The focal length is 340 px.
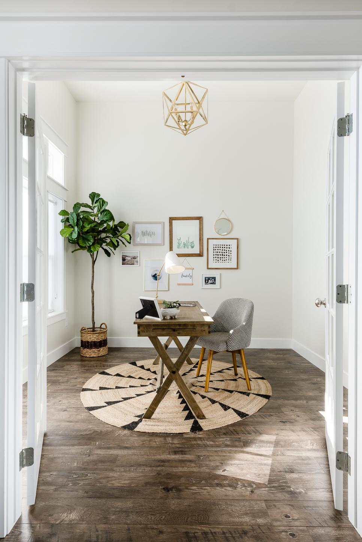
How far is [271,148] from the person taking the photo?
4.98 meters

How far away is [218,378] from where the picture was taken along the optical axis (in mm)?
3527

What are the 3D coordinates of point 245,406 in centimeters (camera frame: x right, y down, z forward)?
(54, 113, 283)

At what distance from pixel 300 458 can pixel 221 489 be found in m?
0.60

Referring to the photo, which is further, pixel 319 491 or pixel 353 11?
pixel 319 491

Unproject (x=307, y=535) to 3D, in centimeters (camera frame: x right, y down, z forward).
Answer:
(55, 116, 148)

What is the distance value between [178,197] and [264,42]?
3.60 meters

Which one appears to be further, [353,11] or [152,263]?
[152,263]

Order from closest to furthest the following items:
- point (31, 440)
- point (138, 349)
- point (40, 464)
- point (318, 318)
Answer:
point (31, 440) → point (40, 464) → point (318, 318) → point (138, 349)

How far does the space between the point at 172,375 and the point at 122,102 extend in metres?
4.17

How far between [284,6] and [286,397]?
2843mm

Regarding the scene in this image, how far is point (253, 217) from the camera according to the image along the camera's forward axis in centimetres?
500

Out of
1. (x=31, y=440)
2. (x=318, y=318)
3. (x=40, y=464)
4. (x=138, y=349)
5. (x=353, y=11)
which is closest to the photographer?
(x=353, y=11)

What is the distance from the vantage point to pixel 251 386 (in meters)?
3.29

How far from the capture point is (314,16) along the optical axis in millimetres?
1427

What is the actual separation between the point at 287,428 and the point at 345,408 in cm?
73

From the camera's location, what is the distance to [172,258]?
3.24 m

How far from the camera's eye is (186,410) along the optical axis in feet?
9.05

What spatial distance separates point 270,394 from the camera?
3.12 metres

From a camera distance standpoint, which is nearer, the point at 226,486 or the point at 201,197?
the point at 226,486

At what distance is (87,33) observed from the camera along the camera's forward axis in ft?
4.73

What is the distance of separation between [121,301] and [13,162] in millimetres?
3672

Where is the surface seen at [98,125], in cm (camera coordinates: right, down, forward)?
(-123, -217, 506)
